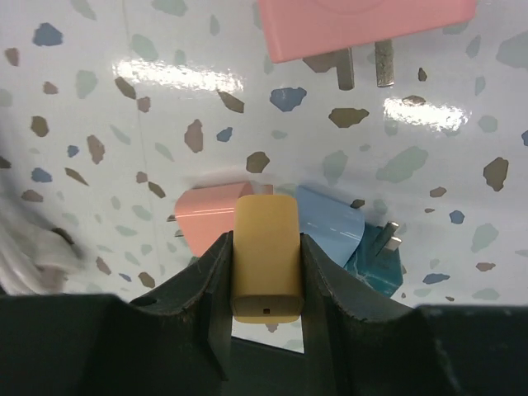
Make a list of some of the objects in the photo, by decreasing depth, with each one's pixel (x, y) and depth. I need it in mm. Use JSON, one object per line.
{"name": "white cloth", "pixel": [34, 259], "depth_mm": 264}
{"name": "orange plastic block", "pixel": [202, 214], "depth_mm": 186}
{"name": "light blue block", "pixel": [337, 228], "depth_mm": 172}
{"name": "pink plastic box", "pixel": [294, 29], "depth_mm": 95}

